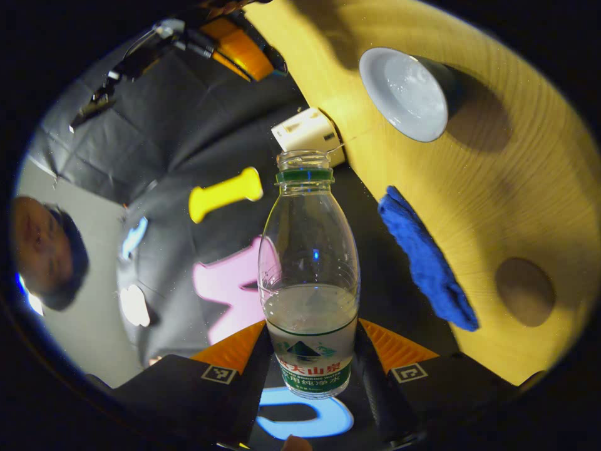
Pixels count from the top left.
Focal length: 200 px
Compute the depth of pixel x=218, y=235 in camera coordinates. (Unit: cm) 56.5 centimeters
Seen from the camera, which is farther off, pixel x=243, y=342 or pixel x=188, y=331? pixel x=188, y=331
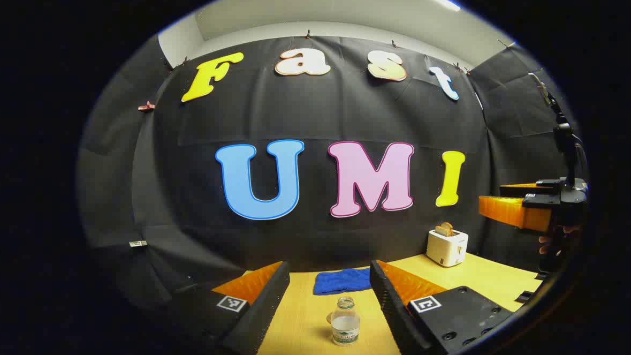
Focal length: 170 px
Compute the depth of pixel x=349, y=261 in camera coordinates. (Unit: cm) 62.6 centimeters
